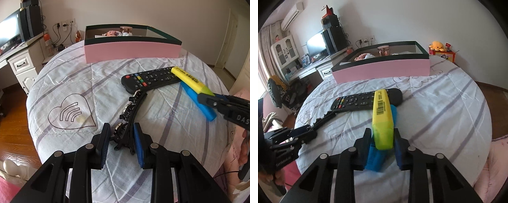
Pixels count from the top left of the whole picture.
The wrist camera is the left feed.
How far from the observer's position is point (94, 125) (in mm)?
121

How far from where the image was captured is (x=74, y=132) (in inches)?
4.38

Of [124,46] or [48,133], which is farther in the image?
[124,46]

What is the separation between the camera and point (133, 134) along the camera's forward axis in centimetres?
11.0

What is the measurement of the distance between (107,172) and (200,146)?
11.9 cm

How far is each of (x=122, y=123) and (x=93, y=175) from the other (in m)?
0.066

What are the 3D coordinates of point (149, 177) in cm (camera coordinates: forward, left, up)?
(8.4, -2.6, -7.6)

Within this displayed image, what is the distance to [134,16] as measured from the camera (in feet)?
3.313

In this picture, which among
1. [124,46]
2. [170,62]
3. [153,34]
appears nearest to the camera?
[124,46]

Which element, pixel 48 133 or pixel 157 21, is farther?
pixel 157 21

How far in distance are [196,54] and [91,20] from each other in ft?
6.882

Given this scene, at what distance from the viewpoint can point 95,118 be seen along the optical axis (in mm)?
127

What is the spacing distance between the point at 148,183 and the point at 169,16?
176.3 cm

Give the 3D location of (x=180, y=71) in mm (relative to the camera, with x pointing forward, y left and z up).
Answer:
(182, -109, 58)

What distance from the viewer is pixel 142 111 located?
5.54 inches

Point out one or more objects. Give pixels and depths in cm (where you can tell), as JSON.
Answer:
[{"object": "pink box", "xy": [131, 50], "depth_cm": 23.4}, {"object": "black remote", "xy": [150, 78], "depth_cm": 17.7}, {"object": "monitor", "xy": [8, 30]}, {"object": "black jewelled hair clip", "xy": [131, 116], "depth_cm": 12.6}, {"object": "yellow highlighter", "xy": [190, 79], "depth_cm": 16.2}]

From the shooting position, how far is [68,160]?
0.206 feet

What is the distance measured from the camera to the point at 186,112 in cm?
14.3
